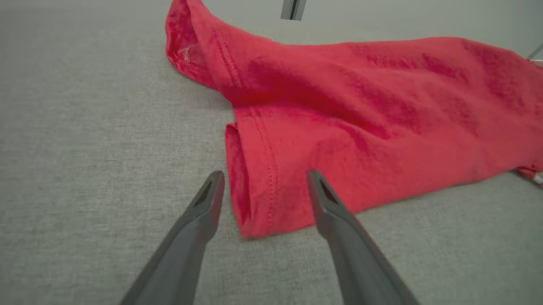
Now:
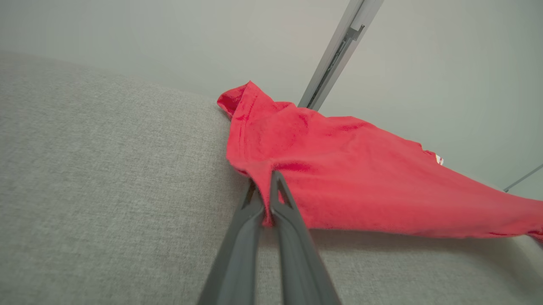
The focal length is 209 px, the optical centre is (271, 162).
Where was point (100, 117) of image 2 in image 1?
[101, 24]
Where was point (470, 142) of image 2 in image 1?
[470, 22]
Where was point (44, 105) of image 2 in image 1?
[60, 24]
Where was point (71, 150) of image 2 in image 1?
[89, 40]
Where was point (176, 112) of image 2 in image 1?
[157, 16]
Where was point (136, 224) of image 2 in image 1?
[144, 67]
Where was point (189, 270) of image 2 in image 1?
[183, 82]
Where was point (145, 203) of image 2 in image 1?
[147, 58]
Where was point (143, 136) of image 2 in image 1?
[136, 29]
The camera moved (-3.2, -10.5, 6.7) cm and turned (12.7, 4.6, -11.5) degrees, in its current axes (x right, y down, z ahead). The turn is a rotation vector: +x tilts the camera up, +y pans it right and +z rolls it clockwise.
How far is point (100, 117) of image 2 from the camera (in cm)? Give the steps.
Same point in image 1: (101, 24)
Lens distortion: too large to triangulate
Depth by eye: about 18.0 cm
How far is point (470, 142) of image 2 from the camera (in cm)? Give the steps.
Same point in image 1: (470, 22)
Lens distortion: too large to triangulate
Depth by eye: about 72.1 cm
